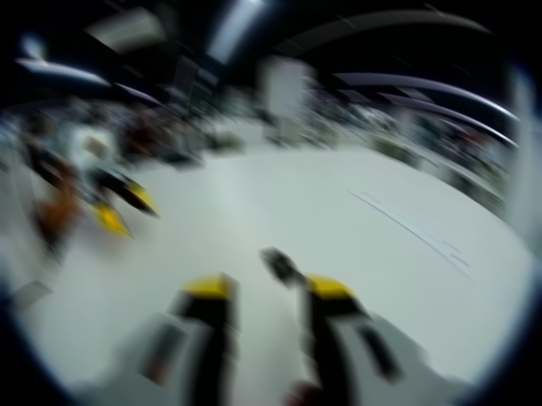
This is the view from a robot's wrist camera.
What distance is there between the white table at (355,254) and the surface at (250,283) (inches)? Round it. 5 in
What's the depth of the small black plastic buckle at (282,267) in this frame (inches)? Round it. 6 in
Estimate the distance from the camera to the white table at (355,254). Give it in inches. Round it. 7 in
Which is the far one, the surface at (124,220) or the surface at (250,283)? The surface at (124,220)
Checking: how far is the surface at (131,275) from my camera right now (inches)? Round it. 6 in
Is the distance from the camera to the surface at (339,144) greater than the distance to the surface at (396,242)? Yes
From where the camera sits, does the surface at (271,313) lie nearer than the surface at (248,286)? Yes
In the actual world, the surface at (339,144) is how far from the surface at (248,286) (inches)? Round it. 121 in
